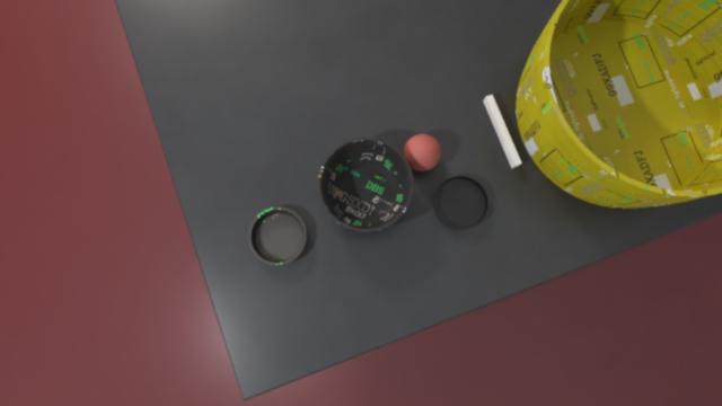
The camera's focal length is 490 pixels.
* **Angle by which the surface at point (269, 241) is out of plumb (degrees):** 90°
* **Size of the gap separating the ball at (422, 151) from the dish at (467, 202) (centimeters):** 2 cm
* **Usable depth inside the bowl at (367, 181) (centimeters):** 5 cm
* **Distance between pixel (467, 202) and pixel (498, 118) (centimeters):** 11 cm
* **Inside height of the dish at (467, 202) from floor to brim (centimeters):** 1 cm
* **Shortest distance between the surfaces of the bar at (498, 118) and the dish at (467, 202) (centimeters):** 5 cm
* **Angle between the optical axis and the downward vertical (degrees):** 10°
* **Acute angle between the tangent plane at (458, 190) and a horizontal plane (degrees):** 0°
